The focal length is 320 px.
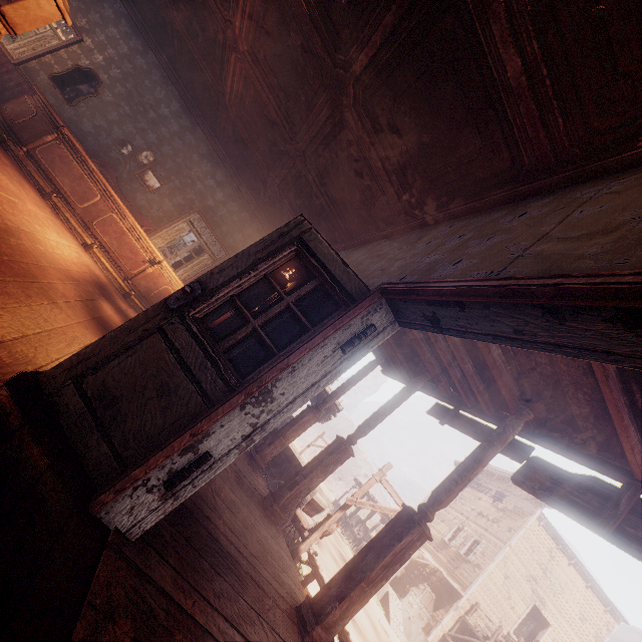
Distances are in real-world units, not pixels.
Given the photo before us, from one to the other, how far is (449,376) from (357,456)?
64.5 meters

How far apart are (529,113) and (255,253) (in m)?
2.37

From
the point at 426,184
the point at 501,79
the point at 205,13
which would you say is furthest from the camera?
the point at 205,13

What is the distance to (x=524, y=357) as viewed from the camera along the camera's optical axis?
12.9 ft

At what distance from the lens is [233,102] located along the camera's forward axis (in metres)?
6.64

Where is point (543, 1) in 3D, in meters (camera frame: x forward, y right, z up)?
(2.05, 1.42, 2.04)

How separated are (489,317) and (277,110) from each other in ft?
17.9

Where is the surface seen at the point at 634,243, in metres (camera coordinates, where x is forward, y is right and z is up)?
(1.34, 1.31, 0.33)

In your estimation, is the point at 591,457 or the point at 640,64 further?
the point at 591,457

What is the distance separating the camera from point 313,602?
3465 millimetres

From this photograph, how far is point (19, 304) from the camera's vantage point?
8.35 feet

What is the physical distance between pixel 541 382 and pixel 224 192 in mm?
8774

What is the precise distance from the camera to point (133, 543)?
6.20 ft

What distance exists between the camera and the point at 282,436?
22.3ft

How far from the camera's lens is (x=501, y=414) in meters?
5.03

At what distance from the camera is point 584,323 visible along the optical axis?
1.16m

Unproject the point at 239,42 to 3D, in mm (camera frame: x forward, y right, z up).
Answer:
(5141, -1309, 4458)

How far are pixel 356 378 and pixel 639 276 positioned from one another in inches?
258

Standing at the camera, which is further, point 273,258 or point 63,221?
point 63,221

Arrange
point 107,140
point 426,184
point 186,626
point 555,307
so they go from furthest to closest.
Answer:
point 107,140
point 426,184
point 186,626
point 555,307

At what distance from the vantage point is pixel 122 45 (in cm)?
805

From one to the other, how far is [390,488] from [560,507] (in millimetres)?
4311
